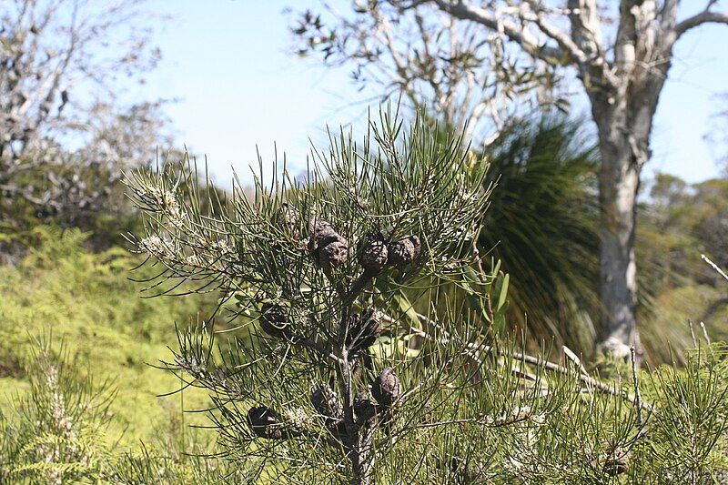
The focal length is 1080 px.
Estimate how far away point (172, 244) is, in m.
0.65
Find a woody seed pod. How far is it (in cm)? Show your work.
Position in the image: (327, 244)
Edge pixels: (312, 217), (338, 266)
Size in the image = √((338 - 312)² + (266 - 217)²) = 55 px
Real size ≈ 3.2 cm
Depth = focal length × real size / size in the image = 1080 × 3.2 / 55 = 62.8 cm
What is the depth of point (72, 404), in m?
0.74
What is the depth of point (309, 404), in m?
0.66
